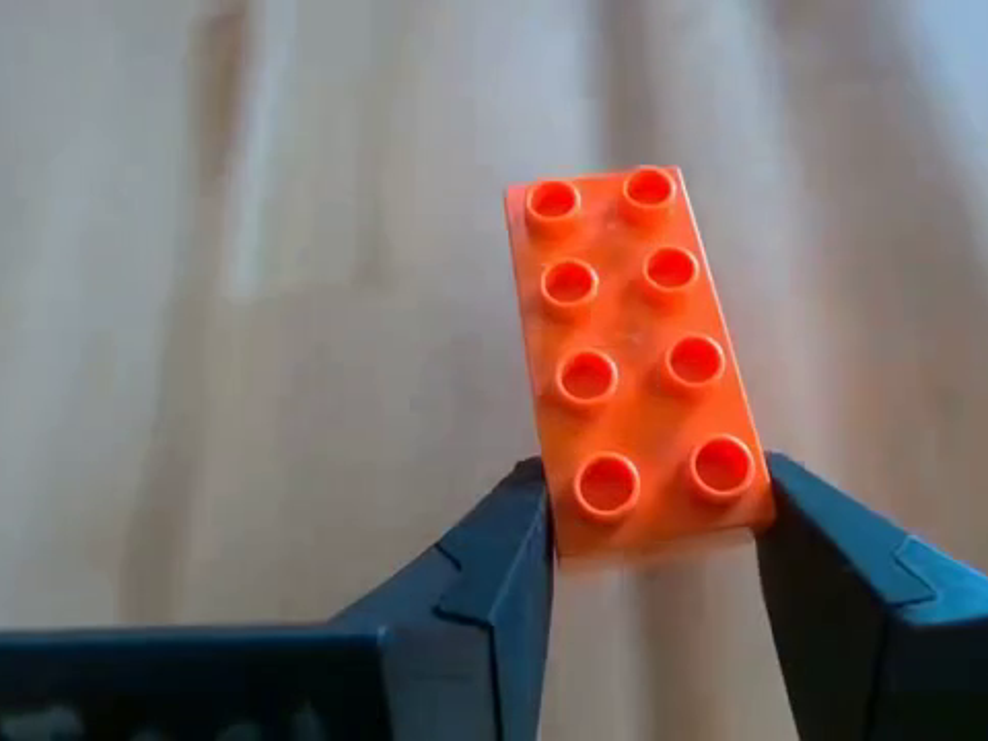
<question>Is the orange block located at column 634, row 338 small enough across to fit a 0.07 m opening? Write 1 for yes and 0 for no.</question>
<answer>1</answer>
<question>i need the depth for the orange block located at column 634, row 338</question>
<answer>About 10.3 cm</answer>
